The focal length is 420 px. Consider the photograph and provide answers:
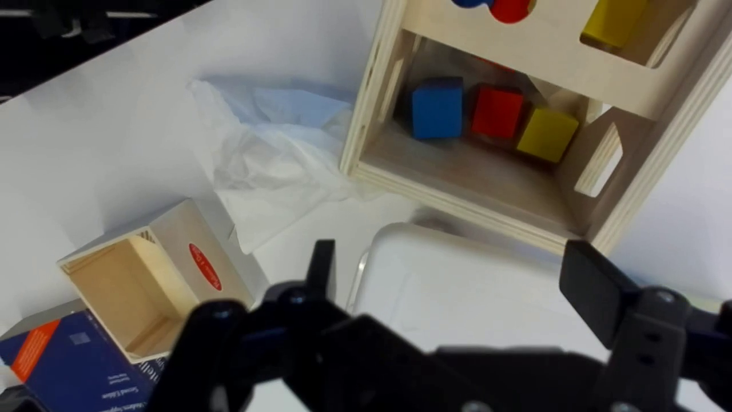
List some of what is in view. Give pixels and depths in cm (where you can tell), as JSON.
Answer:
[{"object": "red block", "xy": [497, 111], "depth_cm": 28.3}, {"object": "blue block", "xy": [437, 109], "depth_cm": 26.1}, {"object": "crumpled white sheet", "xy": [280, 160]}, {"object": "yellow block", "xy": [548, 134], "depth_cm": 28.5}]

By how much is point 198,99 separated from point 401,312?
0.257 m

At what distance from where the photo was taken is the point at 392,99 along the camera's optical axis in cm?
26.0

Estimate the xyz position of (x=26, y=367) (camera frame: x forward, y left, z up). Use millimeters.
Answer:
(529, 434, -201)

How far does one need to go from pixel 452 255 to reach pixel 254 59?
0.235m

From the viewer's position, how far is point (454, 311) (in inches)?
10.31

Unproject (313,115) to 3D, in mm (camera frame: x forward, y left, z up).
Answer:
(309, 43, 67)

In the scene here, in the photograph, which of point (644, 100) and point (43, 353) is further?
point (43, 353)

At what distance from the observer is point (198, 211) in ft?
1.404

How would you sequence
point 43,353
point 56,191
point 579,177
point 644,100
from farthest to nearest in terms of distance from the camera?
point 43,353
point 56,191
point 579,177
point 644,100

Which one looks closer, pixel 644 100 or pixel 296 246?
pixel 644 100

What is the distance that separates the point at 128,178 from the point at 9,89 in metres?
0.125

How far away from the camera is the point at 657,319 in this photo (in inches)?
3.95

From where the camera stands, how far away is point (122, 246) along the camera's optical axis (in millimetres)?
464

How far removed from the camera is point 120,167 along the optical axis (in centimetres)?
42.8

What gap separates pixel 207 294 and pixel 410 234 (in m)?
0.250

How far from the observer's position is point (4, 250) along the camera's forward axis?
0.518 m

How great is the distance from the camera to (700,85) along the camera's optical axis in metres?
0.168
